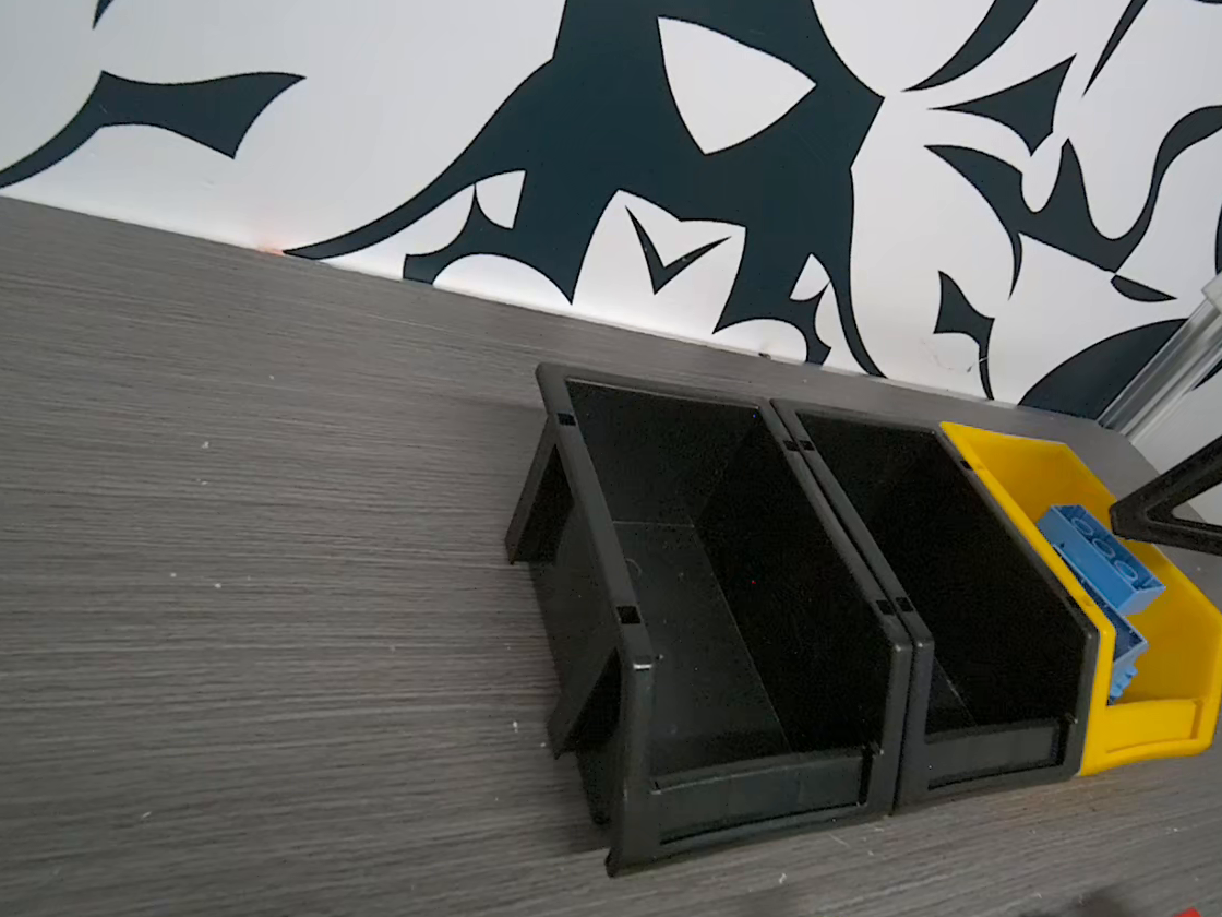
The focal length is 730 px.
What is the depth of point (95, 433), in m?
0.299
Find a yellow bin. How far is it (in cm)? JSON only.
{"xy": [1164, 718], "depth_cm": 38.2}
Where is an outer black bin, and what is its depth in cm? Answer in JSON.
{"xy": [728, 636], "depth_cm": 35.8}
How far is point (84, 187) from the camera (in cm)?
41.4
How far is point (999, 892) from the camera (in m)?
0.321
